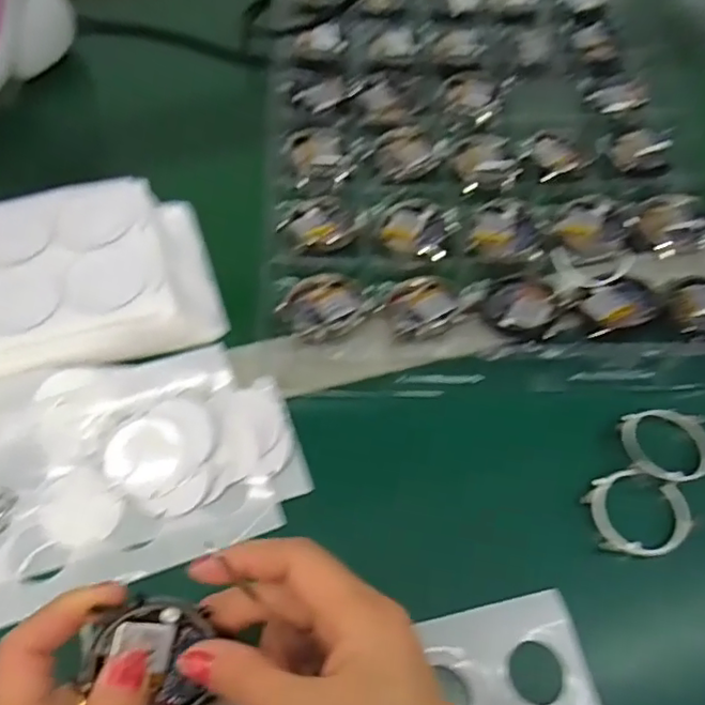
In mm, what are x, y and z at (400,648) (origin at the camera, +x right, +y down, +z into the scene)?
(17, 101, 208)

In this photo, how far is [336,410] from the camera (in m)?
0.360

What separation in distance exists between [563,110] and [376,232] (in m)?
0.192

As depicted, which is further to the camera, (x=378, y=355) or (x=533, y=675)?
(x=378, y=355)

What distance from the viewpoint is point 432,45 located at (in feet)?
1.798

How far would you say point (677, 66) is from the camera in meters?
0.531

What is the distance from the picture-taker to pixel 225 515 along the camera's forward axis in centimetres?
32.4

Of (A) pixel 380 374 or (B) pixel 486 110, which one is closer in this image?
(A) pixel 380 374

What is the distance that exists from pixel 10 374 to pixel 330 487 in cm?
18.1

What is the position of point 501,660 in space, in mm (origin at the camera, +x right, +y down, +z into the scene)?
(69, 143, 283)

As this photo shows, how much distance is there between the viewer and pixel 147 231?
15.26 inches

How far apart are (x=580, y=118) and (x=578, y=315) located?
191mm

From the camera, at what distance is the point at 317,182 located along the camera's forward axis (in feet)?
1.491

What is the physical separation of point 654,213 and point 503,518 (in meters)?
0.231

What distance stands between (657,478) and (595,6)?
42.8 centimetres

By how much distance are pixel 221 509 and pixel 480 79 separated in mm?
387

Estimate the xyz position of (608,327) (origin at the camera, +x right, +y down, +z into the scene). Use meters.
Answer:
(0.148, -0.013, 0.375)

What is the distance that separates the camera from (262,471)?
0.333 metres

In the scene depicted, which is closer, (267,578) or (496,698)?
(267,578)

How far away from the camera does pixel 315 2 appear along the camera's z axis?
579 millimetres

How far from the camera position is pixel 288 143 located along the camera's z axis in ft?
1.532

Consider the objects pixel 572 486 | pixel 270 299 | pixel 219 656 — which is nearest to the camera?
pixel 219 656

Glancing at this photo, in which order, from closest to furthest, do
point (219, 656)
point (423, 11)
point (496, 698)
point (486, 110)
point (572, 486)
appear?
point (219, 656)
point (496, 698)
point (572, 486)
point (486, 110)
point (423, 11)
